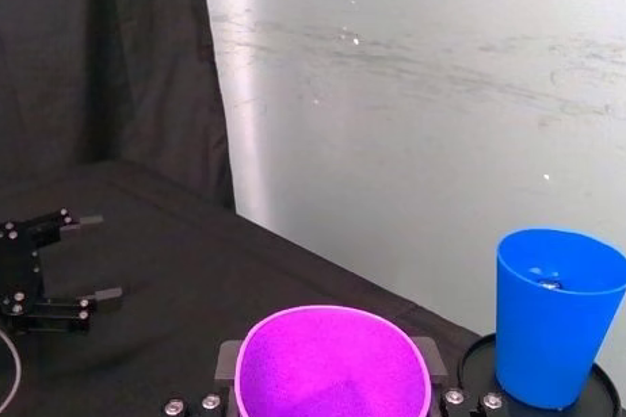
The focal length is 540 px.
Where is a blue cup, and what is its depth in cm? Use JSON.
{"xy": [537, 351], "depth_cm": 26.8}
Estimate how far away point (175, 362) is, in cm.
45.7
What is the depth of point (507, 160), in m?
0.72
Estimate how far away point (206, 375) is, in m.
0.44
